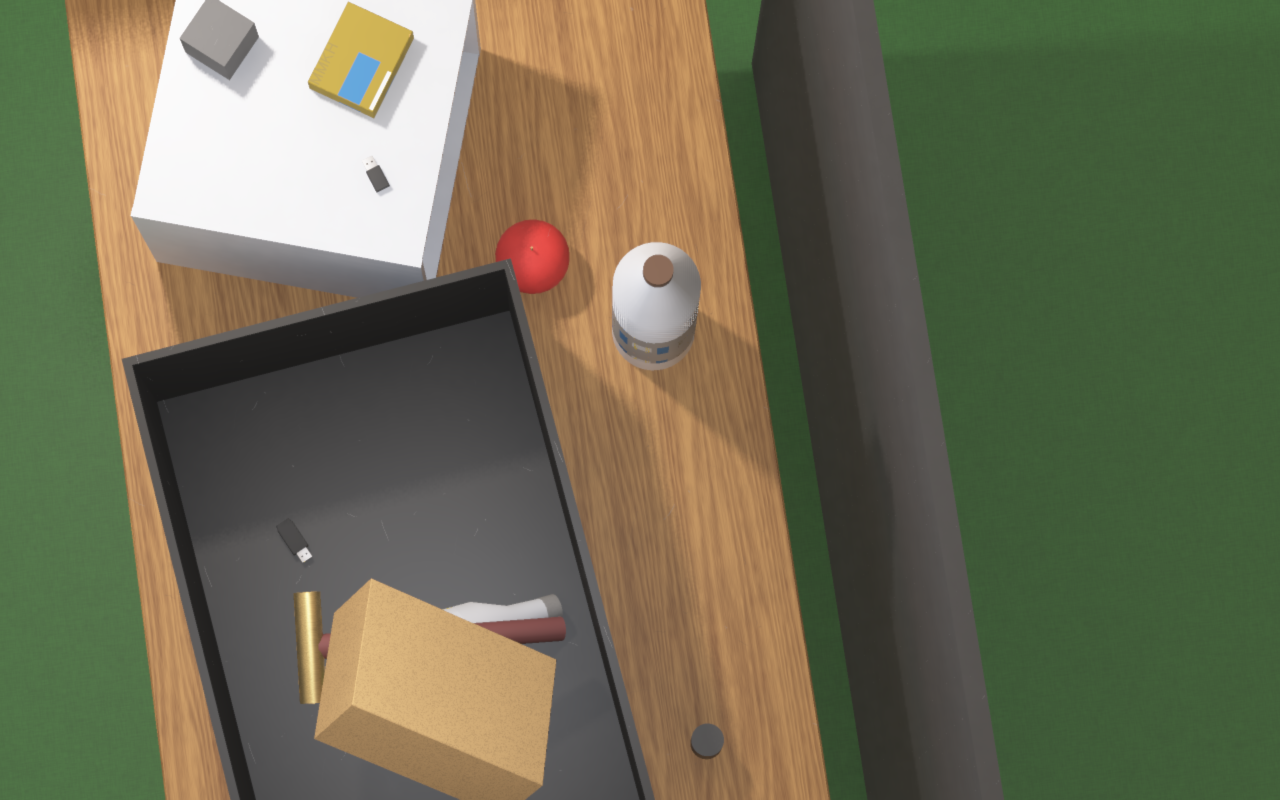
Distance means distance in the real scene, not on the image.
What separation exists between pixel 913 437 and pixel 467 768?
0.537 meters

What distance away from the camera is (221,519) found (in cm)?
394.2

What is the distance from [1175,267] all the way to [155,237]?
62.22 inches

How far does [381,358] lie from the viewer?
397.2cm

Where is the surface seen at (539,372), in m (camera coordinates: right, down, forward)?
(-0.100, -0.027, 3.751)

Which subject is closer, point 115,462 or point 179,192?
point 179,192

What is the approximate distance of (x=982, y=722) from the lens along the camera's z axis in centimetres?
348.6

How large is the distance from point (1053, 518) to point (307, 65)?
56.67 inches

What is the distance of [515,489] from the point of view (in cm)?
395.0

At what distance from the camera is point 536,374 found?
12.306 ft

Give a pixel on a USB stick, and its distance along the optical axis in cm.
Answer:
(294,539), 392.9 cm

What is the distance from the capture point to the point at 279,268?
3.903m

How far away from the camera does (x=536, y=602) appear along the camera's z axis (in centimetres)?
389.7

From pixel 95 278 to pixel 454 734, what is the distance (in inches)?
56.47

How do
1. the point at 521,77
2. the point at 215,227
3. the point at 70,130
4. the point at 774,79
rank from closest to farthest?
1. the point at 215,227
2. the point at 521,77
3. the point at 774,79
4. the point at 70,130

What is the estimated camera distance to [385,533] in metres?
3.941

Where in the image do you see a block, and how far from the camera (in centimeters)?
(219, 37), 374.7 centimeters

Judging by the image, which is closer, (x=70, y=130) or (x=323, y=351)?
(x=323, y=351)

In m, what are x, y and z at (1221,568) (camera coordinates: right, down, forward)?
(0.745, 0.216, 4.831)
